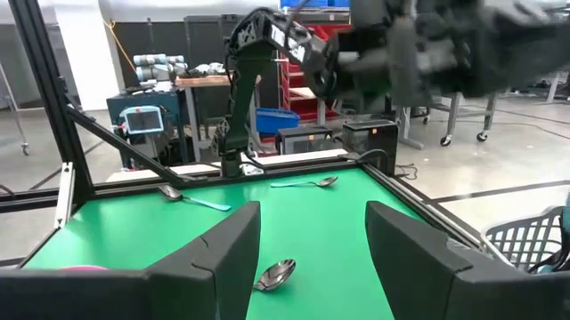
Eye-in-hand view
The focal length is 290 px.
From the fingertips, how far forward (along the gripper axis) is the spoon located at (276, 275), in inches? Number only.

9.2

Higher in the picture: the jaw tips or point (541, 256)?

the jaw tips

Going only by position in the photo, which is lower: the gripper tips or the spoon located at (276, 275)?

the spoon located at (276, 275)

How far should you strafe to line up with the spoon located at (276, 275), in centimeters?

left by 2.5

